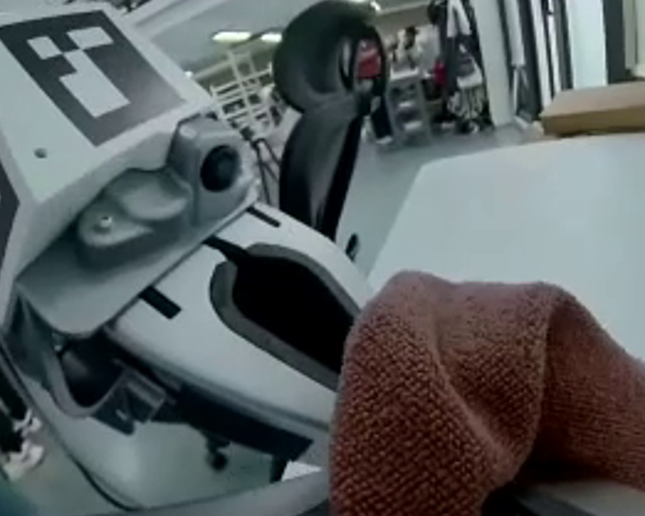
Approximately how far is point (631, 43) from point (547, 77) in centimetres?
126.1

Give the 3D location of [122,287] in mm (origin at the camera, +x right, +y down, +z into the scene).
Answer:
(-61, 8, 115)

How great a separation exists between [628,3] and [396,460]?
1951 millimetres

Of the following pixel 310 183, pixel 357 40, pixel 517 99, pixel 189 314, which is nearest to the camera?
pixel 189 314

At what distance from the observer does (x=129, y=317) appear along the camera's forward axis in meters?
0.11

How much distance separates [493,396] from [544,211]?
0.42 metres

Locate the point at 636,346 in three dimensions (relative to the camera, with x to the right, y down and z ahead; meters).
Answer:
(0.220, 0.066, 0.201)

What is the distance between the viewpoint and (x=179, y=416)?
115 millimetres

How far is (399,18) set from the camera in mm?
4217

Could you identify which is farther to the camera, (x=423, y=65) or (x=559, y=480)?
(x=423, y=65)

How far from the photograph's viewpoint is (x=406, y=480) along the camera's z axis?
2.58 inches

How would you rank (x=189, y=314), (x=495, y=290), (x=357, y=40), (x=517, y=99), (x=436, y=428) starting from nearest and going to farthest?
(x=436, y=428), (x=495, y=290), (x=189, y=314), (x=357, y=40), (x=517, y=99)

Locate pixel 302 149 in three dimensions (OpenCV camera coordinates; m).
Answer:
(-0.028, -0.135, 0.469)

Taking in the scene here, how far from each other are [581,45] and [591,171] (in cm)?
179.9

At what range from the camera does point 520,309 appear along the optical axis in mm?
80

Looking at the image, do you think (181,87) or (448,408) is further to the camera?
(181,87)

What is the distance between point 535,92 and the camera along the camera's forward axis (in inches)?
103.48

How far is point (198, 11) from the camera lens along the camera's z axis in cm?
471.0

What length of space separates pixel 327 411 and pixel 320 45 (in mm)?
557

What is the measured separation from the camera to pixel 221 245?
0.494 feet

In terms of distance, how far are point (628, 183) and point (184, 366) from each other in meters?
0.55

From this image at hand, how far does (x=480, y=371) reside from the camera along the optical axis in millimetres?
73

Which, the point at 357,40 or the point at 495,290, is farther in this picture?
the point at 357,40
